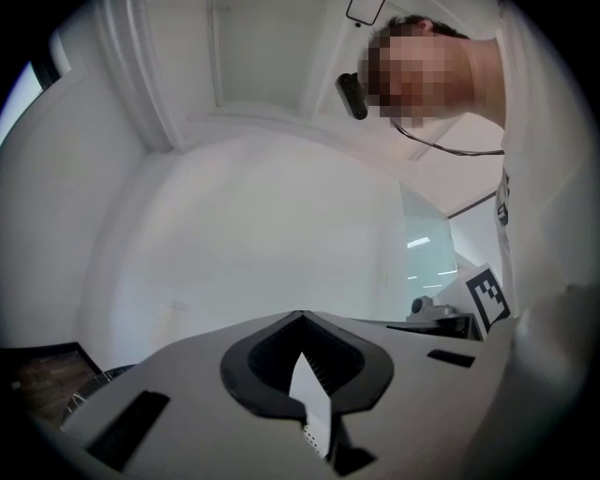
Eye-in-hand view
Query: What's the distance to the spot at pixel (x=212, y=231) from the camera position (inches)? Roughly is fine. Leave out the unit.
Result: 30
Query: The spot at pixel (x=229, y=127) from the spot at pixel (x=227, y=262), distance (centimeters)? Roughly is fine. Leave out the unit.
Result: 129
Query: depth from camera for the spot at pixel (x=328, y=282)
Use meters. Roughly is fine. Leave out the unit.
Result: 0.79
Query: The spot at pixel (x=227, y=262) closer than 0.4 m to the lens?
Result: no
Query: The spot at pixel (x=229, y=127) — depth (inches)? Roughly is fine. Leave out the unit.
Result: 42
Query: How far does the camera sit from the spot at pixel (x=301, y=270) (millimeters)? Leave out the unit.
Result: 786
